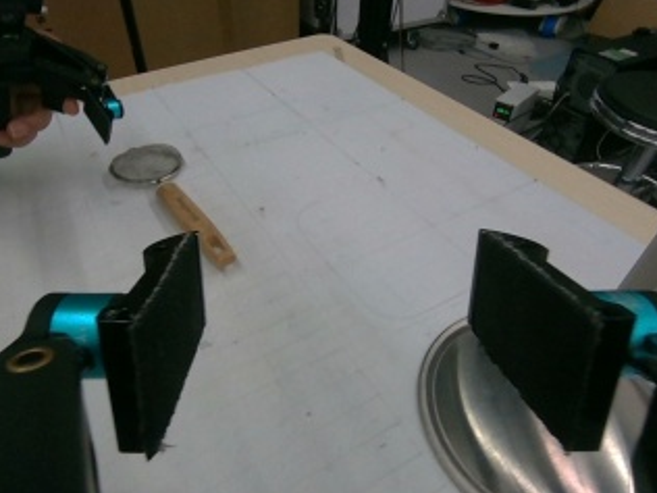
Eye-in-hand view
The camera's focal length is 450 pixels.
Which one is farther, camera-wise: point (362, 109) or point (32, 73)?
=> Point (362, 109)
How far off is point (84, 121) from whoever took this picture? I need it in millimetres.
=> About 512 mm
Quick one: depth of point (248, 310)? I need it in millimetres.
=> About 318 mm
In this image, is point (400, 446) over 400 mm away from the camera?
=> No
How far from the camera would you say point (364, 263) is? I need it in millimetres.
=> About 357 mm
